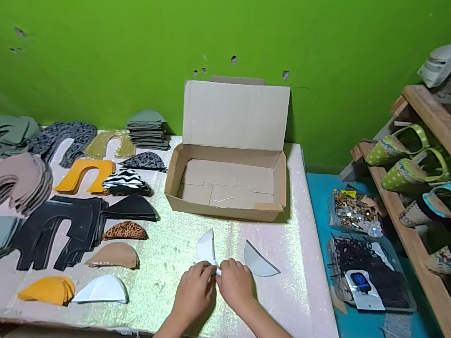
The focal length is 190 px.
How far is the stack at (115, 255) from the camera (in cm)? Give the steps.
Edges: (85, 262), (138, 265)
True size ≈ 14.2 cm
Apparent size = sqrt((138 - 85)^2 + (265 - 262)^2) = 53 px
Distance from the camera = focal length * true size / apparent size = 190 * 14.2 / 53 = 50.9 cm
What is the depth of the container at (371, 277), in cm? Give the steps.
Edges: (329, 277), (405, 277)
True size ≈ 23.5 cm
Apparent size = 405 - 329 = 76 px
Distance from the camera = focal length * true size / apparent size = 190 * 23.5 / 76 = 58.8 cm
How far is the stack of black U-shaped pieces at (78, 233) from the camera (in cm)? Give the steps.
Edges: (15, 235), (101, 235)
True size ≈ 24.0 cm
Apparent size = 101 - 15 = 86 px
Distance from the camera = focal length * true size / apparent size = 190 * 24.0 / 86 = 53.0 cm
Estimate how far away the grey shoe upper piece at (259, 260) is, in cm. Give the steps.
Edges: (245, 240), (280, 273)
True size ≈ 12.7 cm
Apparent size = sqrt((280 - 245)^2 + (273 - 240)^2) = 48 px
Distance from the camera = focal length * true size / apparent size = 190 * 12.7 / 48 = 50.3 cm
